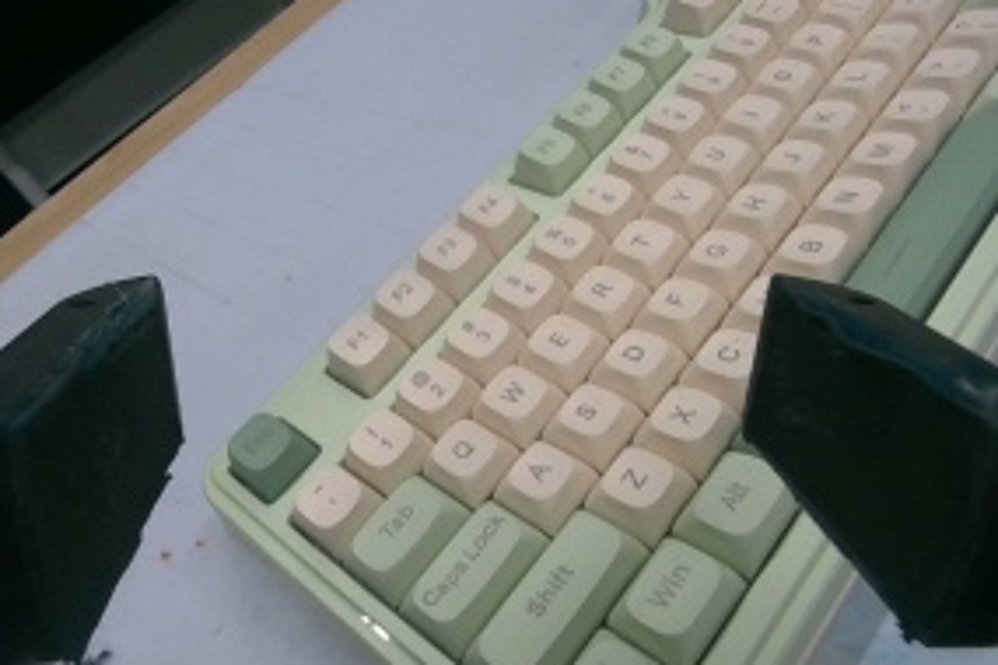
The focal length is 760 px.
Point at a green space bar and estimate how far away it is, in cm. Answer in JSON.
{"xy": [915, 257], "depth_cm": 17.2}
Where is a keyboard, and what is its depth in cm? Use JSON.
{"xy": [849, 117], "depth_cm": 20.6}
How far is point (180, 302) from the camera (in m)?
0.321
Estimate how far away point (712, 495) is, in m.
0.154
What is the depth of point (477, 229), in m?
0.221
